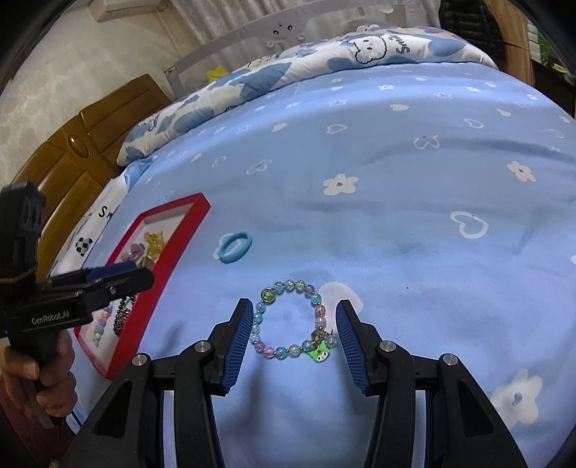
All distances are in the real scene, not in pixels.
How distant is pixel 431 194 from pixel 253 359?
0.210 m

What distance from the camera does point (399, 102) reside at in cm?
32.4

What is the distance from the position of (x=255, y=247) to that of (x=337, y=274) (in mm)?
90

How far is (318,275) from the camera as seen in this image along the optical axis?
6.77 inches

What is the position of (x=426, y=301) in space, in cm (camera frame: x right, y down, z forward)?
(8.9, 3.6, 12.5)

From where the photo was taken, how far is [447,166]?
0.190m

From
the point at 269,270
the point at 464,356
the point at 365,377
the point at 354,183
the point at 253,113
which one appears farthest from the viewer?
the point at 253,113

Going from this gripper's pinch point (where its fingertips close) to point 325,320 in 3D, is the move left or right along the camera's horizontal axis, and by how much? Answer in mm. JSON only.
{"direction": "right", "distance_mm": 22}

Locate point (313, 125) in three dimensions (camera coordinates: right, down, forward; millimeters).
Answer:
(38, -217, 356)

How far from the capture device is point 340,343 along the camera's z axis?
13.1 cm

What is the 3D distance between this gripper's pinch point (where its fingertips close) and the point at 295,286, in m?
0.044

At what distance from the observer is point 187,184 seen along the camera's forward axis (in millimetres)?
411

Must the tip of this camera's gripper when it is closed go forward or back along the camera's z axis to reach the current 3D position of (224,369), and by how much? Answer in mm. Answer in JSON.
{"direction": "back", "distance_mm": 62}

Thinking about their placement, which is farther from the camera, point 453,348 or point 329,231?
point 329,231

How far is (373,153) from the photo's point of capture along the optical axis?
248 mm

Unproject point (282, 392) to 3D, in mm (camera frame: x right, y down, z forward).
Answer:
(-6, 95, 121)

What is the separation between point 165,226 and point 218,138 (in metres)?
0.323

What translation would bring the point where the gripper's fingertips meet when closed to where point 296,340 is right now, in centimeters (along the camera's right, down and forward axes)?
(0.1, 2.8, 1.4)

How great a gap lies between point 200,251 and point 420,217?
0.237 m

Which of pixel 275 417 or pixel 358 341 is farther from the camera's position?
pixel 275 417

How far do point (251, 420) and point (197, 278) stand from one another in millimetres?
155

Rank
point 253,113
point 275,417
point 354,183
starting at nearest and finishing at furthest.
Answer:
point 275,417
point 354,183
point 253,113

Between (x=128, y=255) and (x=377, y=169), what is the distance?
0.391m

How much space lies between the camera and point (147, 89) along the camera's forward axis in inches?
40.79

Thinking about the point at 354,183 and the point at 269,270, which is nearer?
the point at 269,270

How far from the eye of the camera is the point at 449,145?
20.8 cm

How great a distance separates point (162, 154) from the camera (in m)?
0.741
